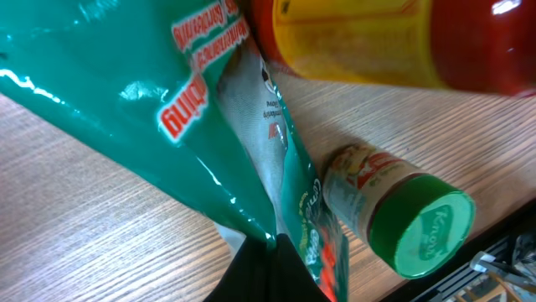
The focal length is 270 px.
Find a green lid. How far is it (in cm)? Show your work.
Position in the image: (425, 216)
Edges: (388, 265), (451, 186)
Span in the image = sqrt((451 - 388)^2 + (265 - 186)^2) = 101 px
True span ≈ 6.0 cm
Depth = focal length * true span / span in the image = 270 * 6.0 / 101 = 16.0 cm
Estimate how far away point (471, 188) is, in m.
0.321
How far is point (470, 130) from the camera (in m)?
0.277
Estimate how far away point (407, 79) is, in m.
0.077
